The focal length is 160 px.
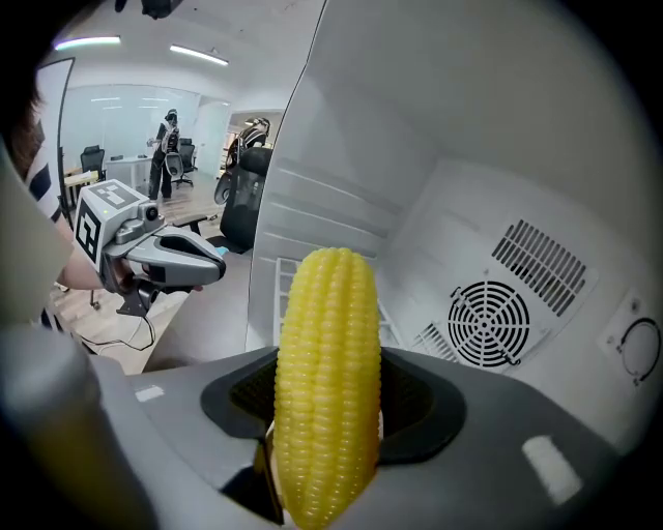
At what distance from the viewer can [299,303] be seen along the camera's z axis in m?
0.09

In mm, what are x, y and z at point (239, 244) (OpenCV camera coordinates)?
(-690, -149, 1076)

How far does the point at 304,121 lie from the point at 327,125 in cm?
2.6

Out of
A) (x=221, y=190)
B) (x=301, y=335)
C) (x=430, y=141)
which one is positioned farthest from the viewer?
(x=221, y=190)

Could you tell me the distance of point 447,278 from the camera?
0.16 metres

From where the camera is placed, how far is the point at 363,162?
0.17 meters

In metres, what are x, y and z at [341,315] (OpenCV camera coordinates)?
(0.005, 0.026, 0.079)

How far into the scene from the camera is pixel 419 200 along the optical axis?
206mm

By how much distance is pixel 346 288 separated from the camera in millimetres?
89

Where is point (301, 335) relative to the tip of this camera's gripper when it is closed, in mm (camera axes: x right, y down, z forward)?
(-8, -17, -33)

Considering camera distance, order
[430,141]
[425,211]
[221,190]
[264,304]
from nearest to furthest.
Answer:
1. [430,141]
2. [425,211]
3. [264,304]
4. [221,190]

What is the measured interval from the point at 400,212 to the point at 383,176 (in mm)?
63

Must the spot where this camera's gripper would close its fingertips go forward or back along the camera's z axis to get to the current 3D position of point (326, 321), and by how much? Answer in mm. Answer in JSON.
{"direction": "back", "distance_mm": 30}

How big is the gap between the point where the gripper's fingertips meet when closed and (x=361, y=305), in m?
0.04

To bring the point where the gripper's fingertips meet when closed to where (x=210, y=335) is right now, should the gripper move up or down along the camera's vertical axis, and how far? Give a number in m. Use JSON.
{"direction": "down", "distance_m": 0.103}

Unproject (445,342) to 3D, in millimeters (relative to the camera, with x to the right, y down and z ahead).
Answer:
(128, 87, 142)

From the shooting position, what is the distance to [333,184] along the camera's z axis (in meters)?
0.18

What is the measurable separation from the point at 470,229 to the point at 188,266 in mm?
302

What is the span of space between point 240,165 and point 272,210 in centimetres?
108.7

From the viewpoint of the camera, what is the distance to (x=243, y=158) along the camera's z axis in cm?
85.6

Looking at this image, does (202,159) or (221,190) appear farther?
(202,159)

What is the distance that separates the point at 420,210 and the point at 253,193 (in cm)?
107.6

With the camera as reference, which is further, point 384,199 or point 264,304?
point 264,304

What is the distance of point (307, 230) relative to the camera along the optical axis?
206mm

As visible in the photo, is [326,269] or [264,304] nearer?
[326,269]

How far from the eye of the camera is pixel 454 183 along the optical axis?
0.514ft

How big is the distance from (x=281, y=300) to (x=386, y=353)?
0.389 ft
